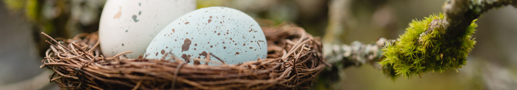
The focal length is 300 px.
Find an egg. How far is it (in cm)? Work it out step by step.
Pixel: (211, 38)
Opposite edges: (151, 42), (263, 34)
Apparent size = sqrt((263 - 151)^2 + (42 - 34)^2) = 112 px
Actual size ≈ 3.1 cm
Depth = focal length * actual size / apparent size = 300 * 3.1 / 112 = 8.3 cm
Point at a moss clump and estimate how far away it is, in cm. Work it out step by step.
Pixel: (427, 49)
Opposite edges: (379, 62), (473, 39)
Apparent size = sqrt((473 - 379)^2 + (62 - 39)^2) = 97 px
Actual size ≈ 2.4 cm
Depth = focal length * actual size / apparent size = 300 * 2.4 / 97 = 7.4 cm
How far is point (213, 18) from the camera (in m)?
0.085
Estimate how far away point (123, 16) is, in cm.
9.1
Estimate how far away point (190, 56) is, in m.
0.079
